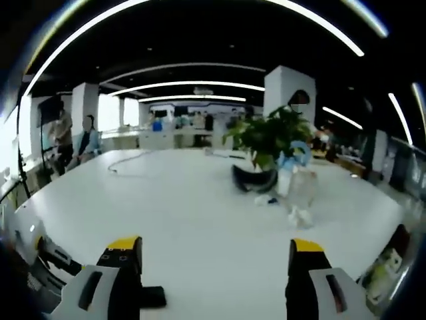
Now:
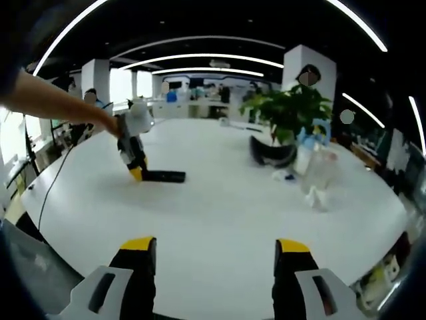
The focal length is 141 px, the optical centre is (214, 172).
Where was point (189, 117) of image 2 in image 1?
[174, 146]
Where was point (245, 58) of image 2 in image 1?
[228, 84]
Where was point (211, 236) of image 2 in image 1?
[199, 262]
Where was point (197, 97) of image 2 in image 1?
[182, 125]
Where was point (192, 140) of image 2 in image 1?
[177, 171]
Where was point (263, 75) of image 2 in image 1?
[245, 99]
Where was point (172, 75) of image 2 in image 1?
[158, 103]
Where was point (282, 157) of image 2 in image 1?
[264, 182]
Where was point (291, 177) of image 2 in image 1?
[274, 200]
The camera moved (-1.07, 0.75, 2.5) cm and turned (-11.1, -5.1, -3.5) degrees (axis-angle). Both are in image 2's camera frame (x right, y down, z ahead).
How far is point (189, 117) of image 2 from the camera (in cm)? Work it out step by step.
Match in image 1: (174, 146)
Lens distortion: small
Without the rotation = (174, 146) rotated by (11.1, 5.1, 3.5) degrees = (188, 115)
Parallax in y = 115 - 117 = -2 px, too small to triangulate
Estimated depth ≈ 274.0 cm
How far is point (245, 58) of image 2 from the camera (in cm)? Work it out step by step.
Match in image 1: (228, 84)
Lens distortion: too large to triangulate
Estimated depth ≈ 344.8 cm
